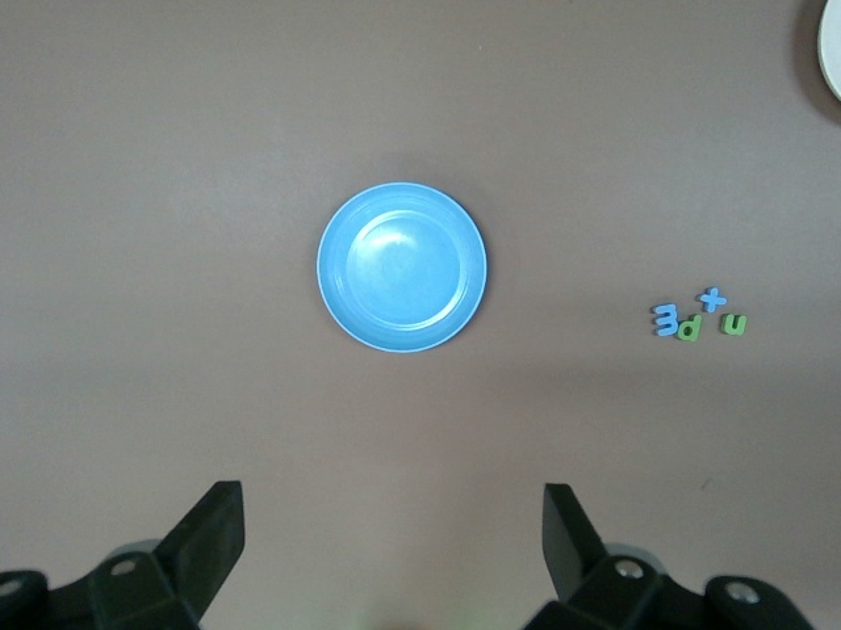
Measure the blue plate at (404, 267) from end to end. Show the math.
Physical span: about 20.3 cm
Opposite edges: (316, 267), (488, 267)
Span in pixels = 488 - 316 = 172 px
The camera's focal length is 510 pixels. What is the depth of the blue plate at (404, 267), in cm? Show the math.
Depth = focal length * physical span / span in pixels = 510 * 20.3 / 172 = 60.2 cm
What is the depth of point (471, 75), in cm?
58.3
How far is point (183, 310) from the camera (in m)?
0.646
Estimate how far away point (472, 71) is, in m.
0.583
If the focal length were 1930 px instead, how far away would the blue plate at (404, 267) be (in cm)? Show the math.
Depth = focal length * physical span / span in pixels = 1930 * 20.3 / 172 = 227.8 cm
